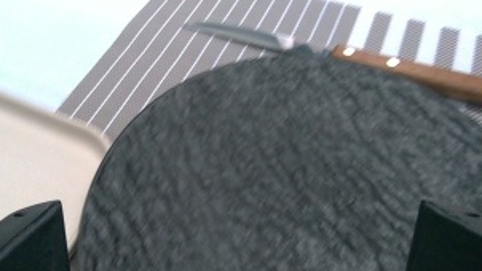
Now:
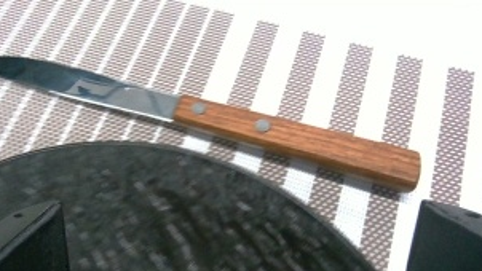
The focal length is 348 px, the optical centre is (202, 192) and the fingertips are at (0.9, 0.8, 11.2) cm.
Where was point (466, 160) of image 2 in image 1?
out of view
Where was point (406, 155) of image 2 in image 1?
out of view
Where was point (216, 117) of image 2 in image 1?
[361, 57]
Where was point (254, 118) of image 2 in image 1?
[386, 58]
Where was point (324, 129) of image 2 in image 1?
[433, 66]
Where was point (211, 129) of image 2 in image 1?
[358, 64]
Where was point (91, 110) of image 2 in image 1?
[272, 52]
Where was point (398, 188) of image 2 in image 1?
out of view
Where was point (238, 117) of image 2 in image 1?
[376, 58]
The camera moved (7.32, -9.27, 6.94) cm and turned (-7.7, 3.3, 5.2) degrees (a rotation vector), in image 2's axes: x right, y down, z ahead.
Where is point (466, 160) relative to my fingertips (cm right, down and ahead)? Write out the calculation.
Same point in image 1: out of view, so can't triangulate
Estimated depth ≈ 14.2 cm
Right of the camera = (x − centre x) × depth / focal length = (466 − 202) × 14.2 / 348 = 10.8 cm
Down from the camera = (y − centre y) × depth / focal length = (160 − 192) × 14.2 / 348 = -1.3 cm
From the fingertips = (right, down, depth) − fingertips = (10.8, -1.3, 14.2) − (0.9, 0.8, 11.2) = (9.9, -2.1, 3.0) cm
Between the fingers? no
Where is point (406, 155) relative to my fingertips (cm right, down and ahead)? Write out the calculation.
Same point in image 1: out of view, so can't triangulate
Estimated depth ≈ 13.0 cm
Right of the camera = (x − centre x) × depth / focal length = (406 − 202) × 13.0 / 348 = 7.6 cm
Down from the camera = (y − centre y) × depth / focal length = (155 − 192) × 13.0 / 348 = -1.4 cm
From the fingertips = (right, down, depth) − fingertips = (7.6, -1.4, 13.0) − (0.9, 0.8, 11.2) = (6.7, -2.2, 1.8) cm
Between the fingers? no
